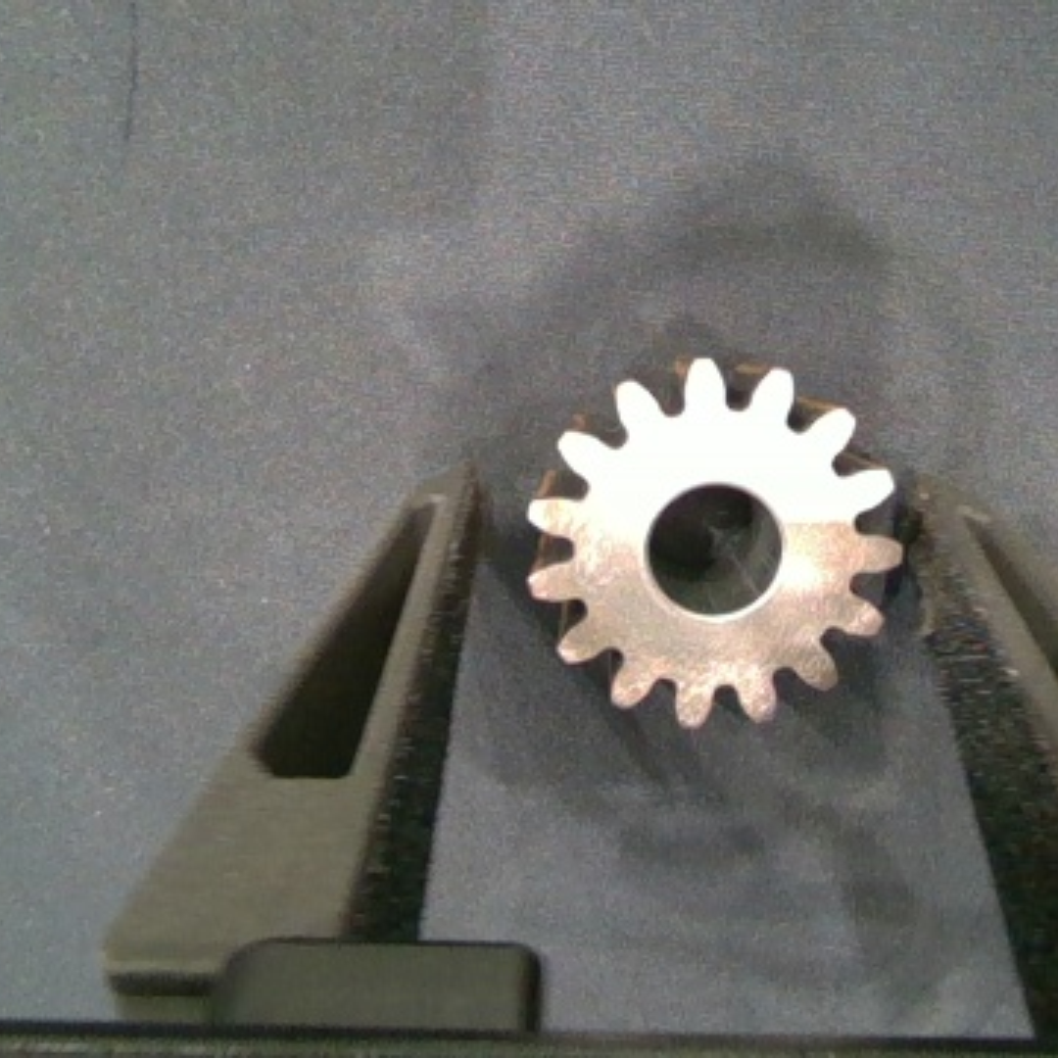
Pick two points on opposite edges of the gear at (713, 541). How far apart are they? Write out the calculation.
Actual size ≈ 3.7 cm
Endpoints: (583, 433), (822, 633)
Size in pixels = √((822 − 583)² + (633 − 433)²) = 312 px
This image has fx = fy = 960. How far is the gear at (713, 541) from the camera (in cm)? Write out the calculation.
Distance = focal length × actual size ÷ size in pixels = 960 × 3.7 ÷ 312 = 11.4 cm
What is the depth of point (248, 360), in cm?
12.1
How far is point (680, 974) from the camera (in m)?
0.142
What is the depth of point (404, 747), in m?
0.080
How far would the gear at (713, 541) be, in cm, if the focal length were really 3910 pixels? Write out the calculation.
Distance = focal length × actual size ÷ size in pixels = 3910 × 3.7 ÷ 312 = 46.4 cm
